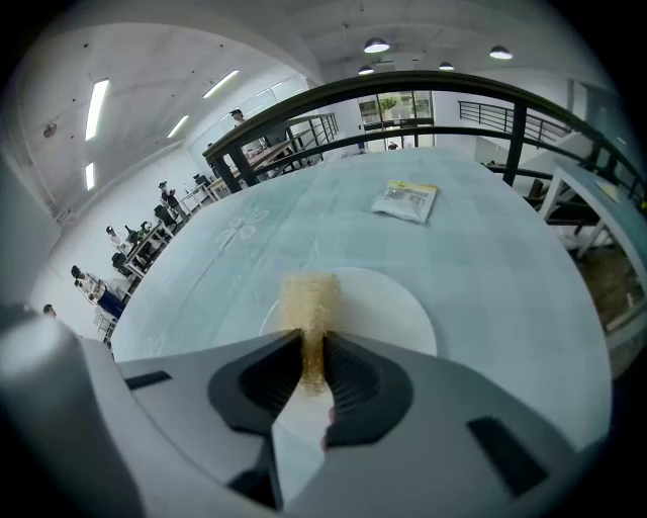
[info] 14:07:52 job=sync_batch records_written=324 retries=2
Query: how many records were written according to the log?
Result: the log says 324 records were written.
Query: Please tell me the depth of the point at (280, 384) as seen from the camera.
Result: approx. 3.1 inches
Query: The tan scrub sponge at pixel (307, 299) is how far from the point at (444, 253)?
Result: approx. 6.3 inches
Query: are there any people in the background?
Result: yes, a few on the left
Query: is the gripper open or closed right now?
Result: it's mostly closed, with its jaws pinched around something.
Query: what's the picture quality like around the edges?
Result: the edges are warped by a fisheye lens and the corners go dark.
